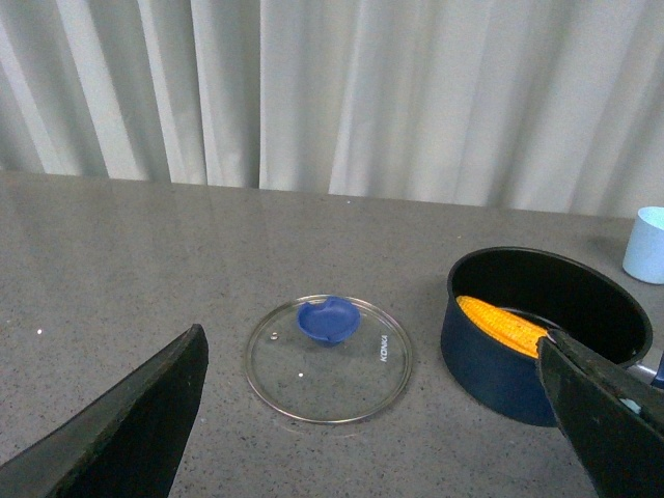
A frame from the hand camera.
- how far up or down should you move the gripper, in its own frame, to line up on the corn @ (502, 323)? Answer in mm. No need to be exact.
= 163 down
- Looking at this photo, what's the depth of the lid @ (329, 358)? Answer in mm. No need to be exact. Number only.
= 422
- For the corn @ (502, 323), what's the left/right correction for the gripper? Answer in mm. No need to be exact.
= 142 right
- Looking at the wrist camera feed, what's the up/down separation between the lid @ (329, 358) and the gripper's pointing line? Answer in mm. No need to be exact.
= 233 down
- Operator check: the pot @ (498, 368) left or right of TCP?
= right
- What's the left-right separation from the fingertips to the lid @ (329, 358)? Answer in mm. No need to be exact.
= 10 left
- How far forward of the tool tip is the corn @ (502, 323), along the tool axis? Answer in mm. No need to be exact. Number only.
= 206
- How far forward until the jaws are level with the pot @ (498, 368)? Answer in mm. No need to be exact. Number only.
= 172
